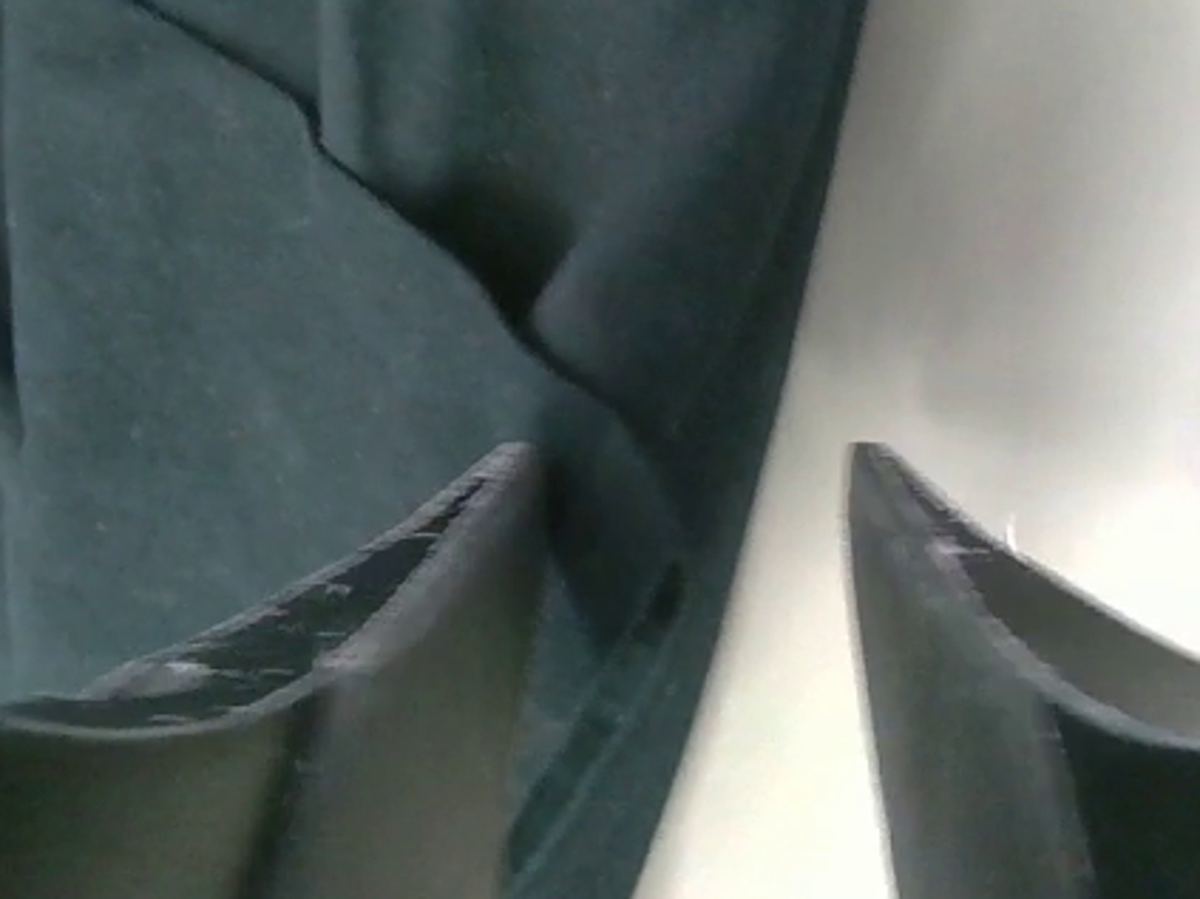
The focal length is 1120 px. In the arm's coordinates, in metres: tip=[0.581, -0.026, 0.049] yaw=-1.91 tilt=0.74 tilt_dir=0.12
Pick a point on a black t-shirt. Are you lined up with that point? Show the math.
Black t-shirt: pixel (239, 194)
Where the gripper would land, going straight down: (724, 440)
Gap right in the picture: about -0.080 m
Gap up in the picture: about 0.031 m
Picture right, in the arm's axes = (cos(yaw), sin(yaw)) = (cos(-1.91), sin(-1.91)) = (-0.333, -0.943)
Picture up, in the arm's axes = (-sin(yaw), cos(yaw)) = (0.943, -0.333)
Move = gap right * picture right + gap up * picture up = -0.080 * (-0.333, -0.943) + 0.031 * (0.943, -0.333) = (0.056, 0.065) m
Goal = tip + move = (0.581, -0.026) + (0.056, 0.065) = (0.637, 0.039) m
Length of the move = sqrt(0.056^2 + 0.065^2) = 0.086 m
Lined up (within 0.02 m)? 0.086 >= 0.02, so no
